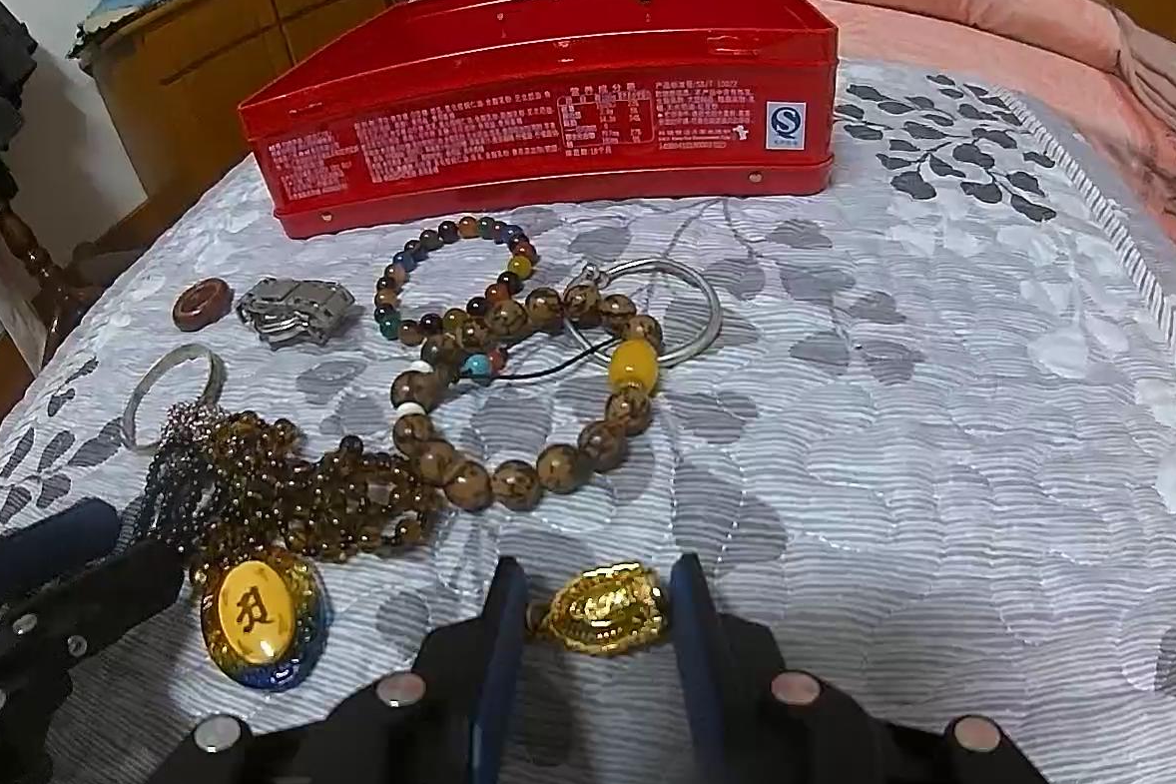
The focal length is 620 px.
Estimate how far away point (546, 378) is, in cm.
17.0
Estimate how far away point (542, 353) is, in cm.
17.6
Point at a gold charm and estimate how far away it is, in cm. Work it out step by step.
Position in the image: (604, 612)
Endpoints: (591, 570), (606, 656)
Apparent span = √((606 − 591)² + (656 − 570)²) = 87 px
Actual span ≈ 1.7 cm
Distance from the camera = focal length × actual span / apparent span = 620 × 1.7 / 87 = 12.1 cm
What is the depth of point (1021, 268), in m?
0.181
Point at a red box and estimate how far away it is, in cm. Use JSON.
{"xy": [693, 76], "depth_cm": 18.7}
